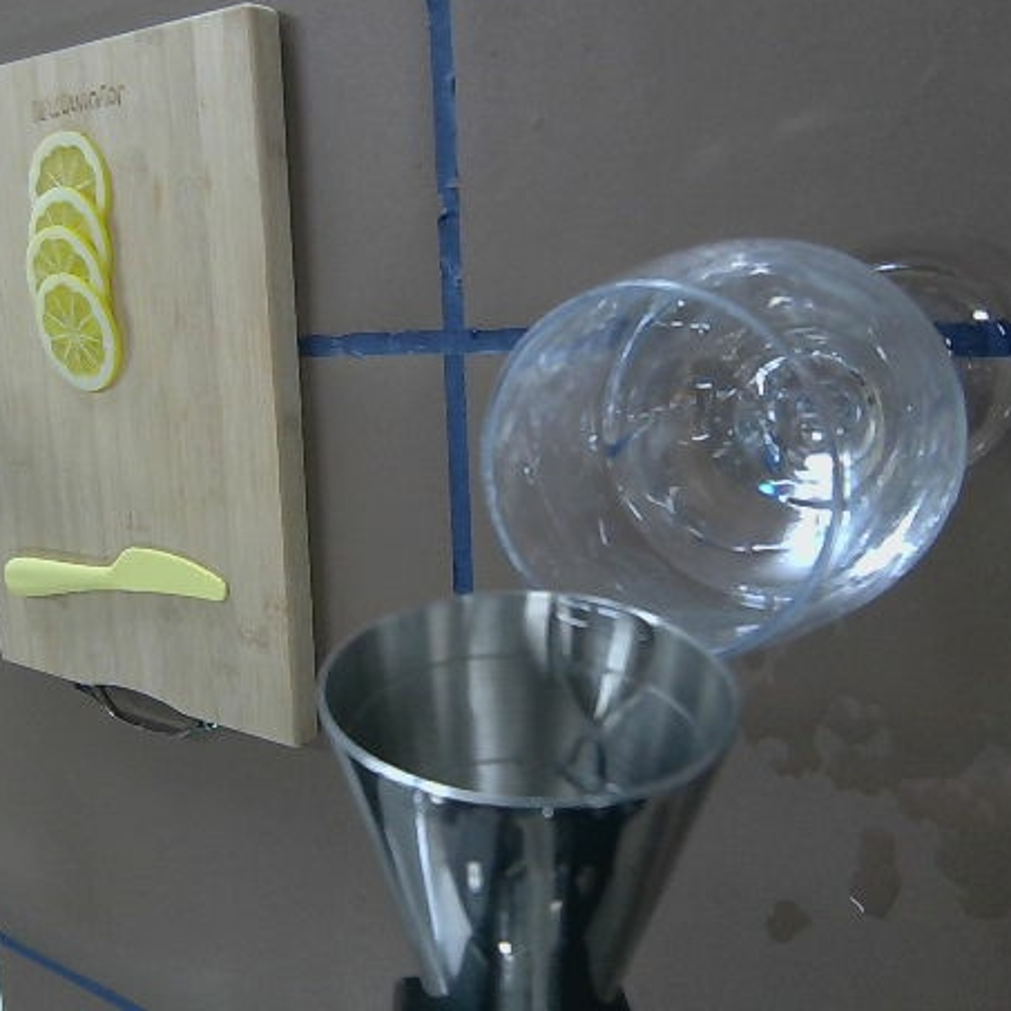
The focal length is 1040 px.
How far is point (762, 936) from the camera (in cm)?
38.5
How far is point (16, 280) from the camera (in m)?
0.550
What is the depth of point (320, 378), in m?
0.463
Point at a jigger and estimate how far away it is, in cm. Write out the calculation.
Location: (530, 864)
Edge pixels: (358, 801), (699, 801)
Span in pixels = 699 - 358 = 341 px
Physical span ≈ 5.3 cm
Depth = focal length × physical span / span in pixels = 1040 × 5.3 / 341 = 16.2 cm
